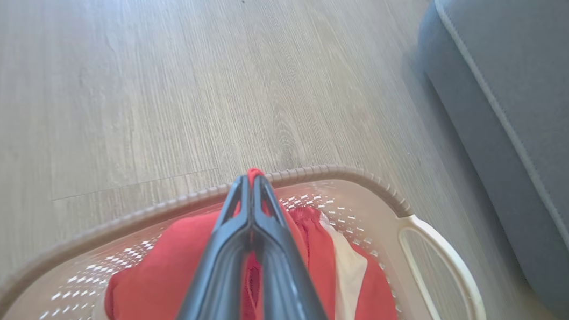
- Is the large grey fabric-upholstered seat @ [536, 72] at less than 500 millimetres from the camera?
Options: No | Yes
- Yes
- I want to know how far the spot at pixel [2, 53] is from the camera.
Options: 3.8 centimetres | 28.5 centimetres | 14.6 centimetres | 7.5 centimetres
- 28.5 centimetres
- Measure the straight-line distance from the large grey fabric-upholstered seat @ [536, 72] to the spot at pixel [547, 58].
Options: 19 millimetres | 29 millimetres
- 19 millimetres
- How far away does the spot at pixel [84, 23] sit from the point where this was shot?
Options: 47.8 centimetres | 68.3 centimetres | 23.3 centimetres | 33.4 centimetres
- 33.4 centimetres
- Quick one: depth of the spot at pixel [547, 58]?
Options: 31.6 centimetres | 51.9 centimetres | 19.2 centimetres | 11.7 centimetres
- 31.6 centimetres
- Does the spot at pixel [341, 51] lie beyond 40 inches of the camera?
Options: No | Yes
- No
